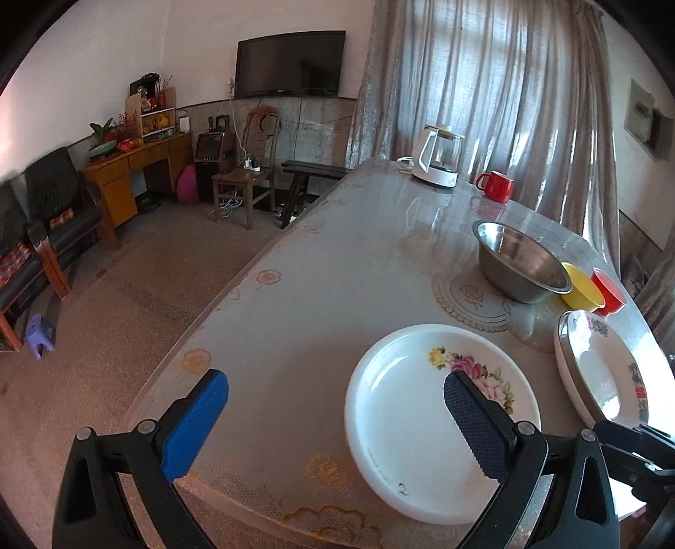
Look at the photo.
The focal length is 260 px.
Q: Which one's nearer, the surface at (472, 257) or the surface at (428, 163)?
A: The surface at (472, 257)
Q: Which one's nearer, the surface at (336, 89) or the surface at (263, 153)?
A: The surface at (336, 89)
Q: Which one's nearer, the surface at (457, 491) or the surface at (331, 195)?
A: The surface at (457, 491)
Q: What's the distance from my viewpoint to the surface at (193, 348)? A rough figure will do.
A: 19 cm
